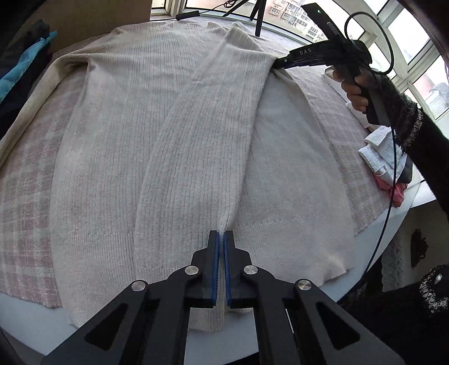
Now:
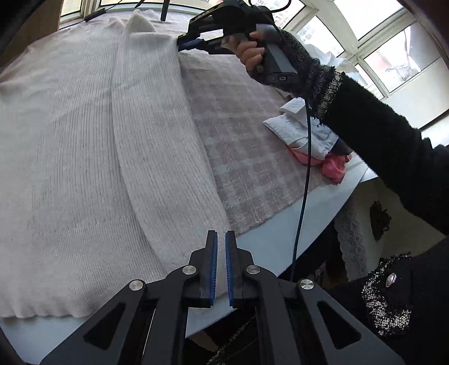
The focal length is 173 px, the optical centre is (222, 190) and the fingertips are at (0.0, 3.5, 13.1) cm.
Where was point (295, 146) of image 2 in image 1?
[378, 173]
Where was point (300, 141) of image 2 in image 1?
[381, 170]
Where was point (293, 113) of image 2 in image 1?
[375, 145]
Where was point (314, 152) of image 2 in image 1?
[388, 179]
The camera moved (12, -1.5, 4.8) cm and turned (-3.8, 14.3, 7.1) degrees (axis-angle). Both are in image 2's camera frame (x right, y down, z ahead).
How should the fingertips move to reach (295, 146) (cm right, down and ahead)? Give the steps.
Match in image 1: (378, 173)
Lens distortion: too large to triangulate
Estimated depth ≈ 25.7 cm
Right of the camera ≈ 11.9 cm
Down from the camera ≈ -7.1 cm
Offset = (right, down, depth) - fingertips = (11.9, -7.1, 25.7) - (0.0, 3.5, 13.1) = (11.9, -10.6, 12.6) cm
Between the fingers? no
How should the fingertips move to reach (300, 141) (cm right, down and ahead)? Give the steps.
Match in image 1: (381, 170)
Lens distortion: too large to triangulate
Estimated depth ≈ 25.5 cm
Right of the camera ≈ 12.8 cm
Down from the camera ≈ -7.9 cm
Offset = (right, down, depth) - fingertips = (12.8, -7.9, 25.5) - (0.0, 3.5, 13.1) = (12.8, -11.4, 12.4) cm
Between the fingers? no
